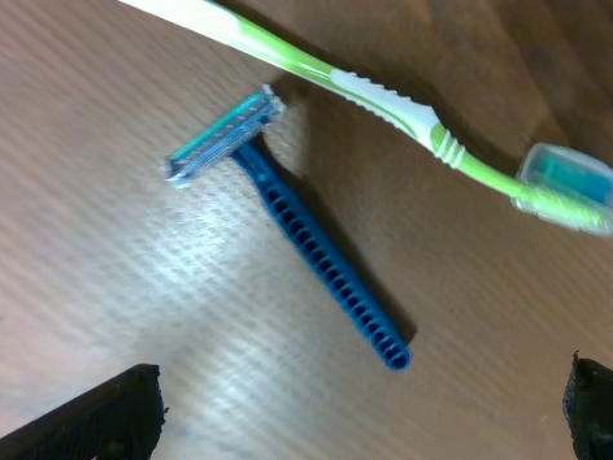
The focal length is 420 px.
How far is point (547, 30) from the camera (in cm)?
13.9
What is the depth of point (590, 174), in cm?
14.6
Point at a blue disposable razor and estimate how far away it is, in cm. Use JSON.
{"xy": [224, 142], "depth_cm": 13.4}
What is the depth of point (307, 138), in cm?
14.9
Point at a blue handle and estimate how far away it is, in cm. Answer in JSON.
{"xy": [330, 265], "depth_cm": 15.7}
